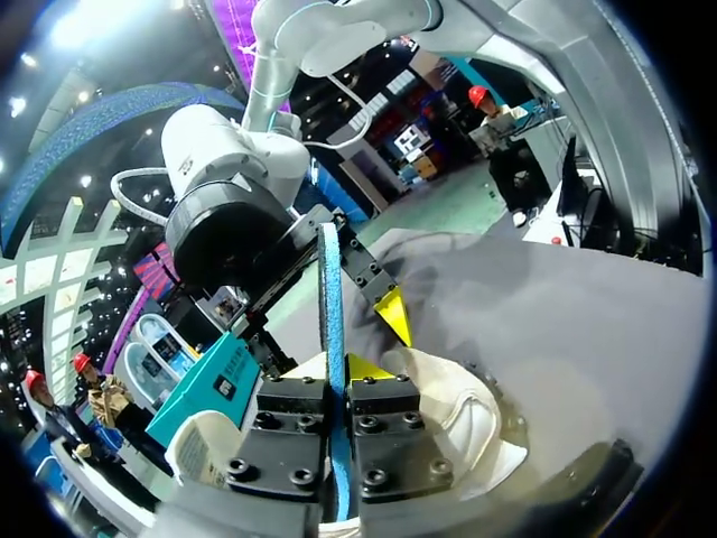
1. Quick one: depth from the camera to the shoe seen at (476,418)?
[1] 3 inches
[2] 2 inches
1
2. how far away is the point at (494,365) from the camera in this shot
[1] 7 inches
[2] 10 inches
1
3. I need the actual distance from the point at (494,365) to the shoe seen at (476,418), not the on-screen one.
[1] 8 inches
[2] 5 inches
2
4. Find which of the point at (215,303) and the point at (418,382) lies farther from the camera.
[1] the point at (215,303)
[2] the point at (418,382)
1
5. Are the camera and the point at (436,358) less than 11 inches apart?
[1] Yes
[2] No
1
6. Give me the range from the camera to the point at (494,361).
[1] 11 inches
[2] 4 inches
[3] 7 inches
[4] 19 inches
3
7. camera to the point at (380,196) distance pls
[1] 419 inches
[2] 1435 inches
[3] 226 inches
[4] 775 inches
3
